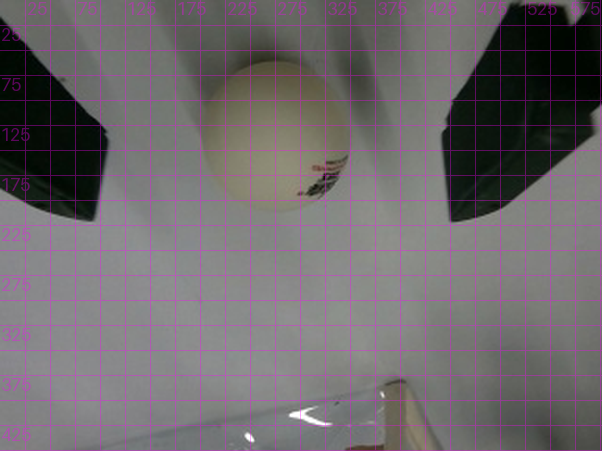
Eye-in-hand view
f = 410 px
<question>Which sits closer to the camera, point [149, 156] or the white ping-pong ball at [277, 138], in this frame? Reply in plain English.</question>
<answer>the white ping-pong ball at [277, 138]</answer>
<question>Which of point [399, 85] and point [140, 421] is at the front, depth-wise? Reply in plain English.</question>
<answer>Point [399, 85] is closest.</answer>
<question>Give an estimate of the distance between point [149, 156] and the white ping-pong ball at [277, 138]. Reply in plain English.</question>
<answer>That's roughly 0.06 m.</answer>
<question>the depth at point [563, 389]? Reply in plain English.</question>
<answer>The camera is 0.18 m from point [563, 389].</answer>
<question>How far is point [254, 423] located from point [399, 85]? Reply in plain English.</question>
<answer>About 0.18 m apart.</answer>
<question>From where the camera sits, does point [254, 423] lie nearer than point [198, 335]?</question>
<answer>no</answer>
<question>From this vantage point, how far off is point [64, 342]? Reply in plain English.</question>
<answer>0.19 m, roughly.</answer>
